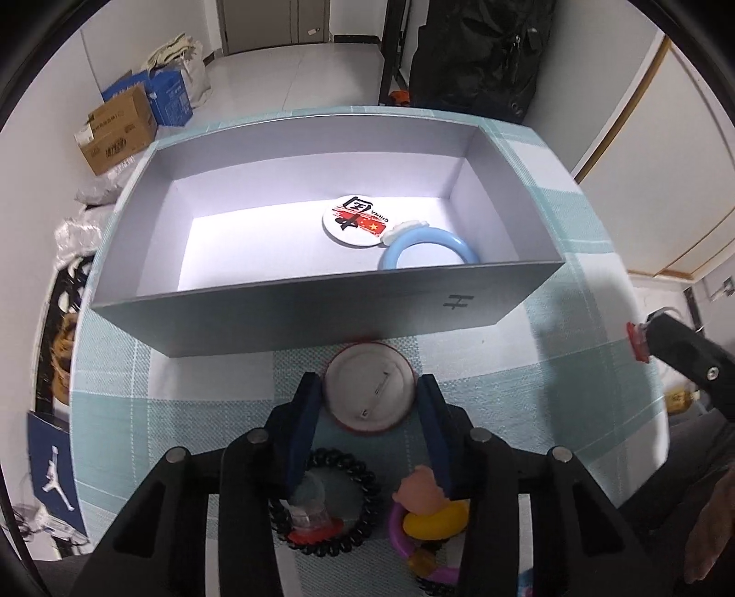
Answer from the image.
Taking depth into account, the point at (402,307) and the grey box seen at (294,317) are 1.6 inches apart.
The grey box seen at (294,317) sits 3.9 inches from the camera.
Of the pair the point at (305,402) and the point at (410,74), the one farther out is the point at (410,74).
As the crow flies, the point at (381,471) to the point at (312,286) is 3.4 inches.
